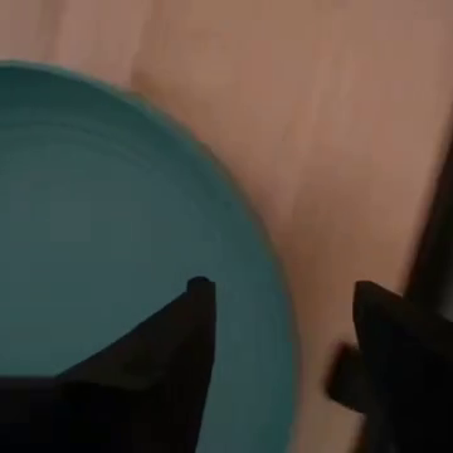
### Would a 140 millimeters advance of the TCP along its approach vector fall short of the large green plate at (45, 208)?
no

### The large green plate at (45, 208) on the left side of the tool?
yes

